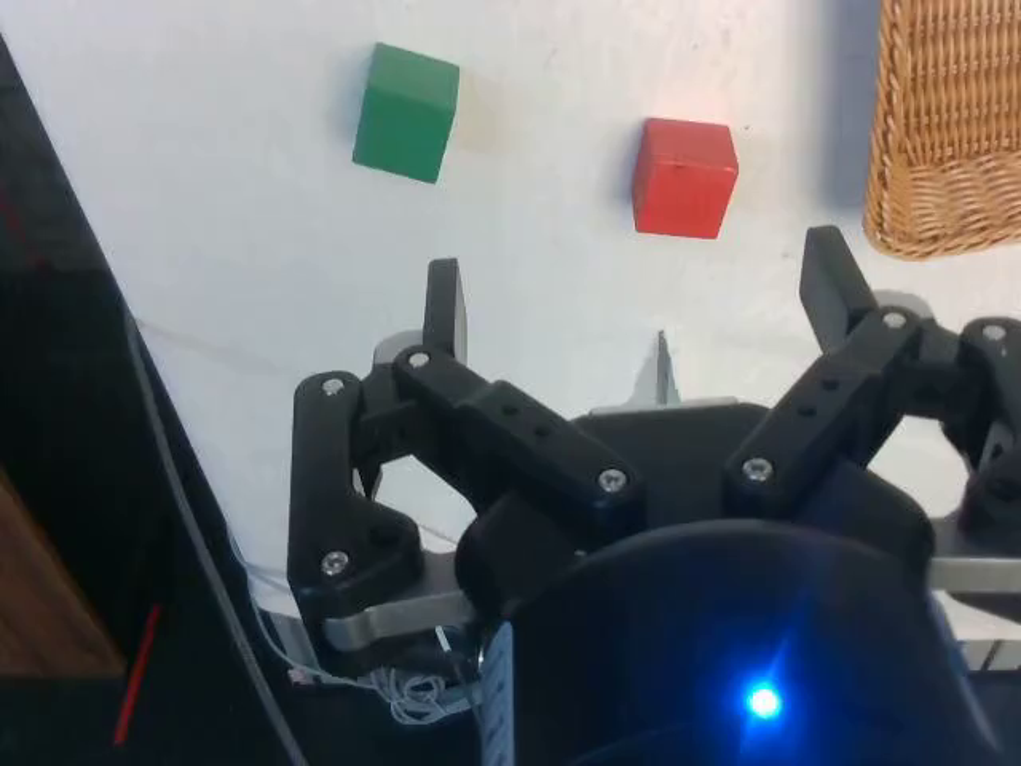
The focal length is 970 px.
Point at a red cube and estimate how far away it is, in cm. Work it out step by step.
Location: (685, 177)
Endpoints: (679, 237), (690, 122)
Size in pixels = √((690 - 679)² + (237 - 122)²) = 116 px
Real size ≈ 6.7 cm
Depth = focal length × real size / size in pixels = 970 × 6.7 / 116 = 56.0 cm
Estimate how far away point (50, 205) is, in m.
1.337
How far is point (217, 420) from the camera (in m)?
0.781
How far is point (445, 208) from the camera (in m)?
0.630
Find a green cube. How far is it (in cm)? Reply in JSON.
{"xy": [407, 112], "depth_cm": 52.6}
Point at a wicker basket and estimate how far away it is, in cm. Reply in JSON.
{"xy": [942, 130], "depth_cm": 56.4}
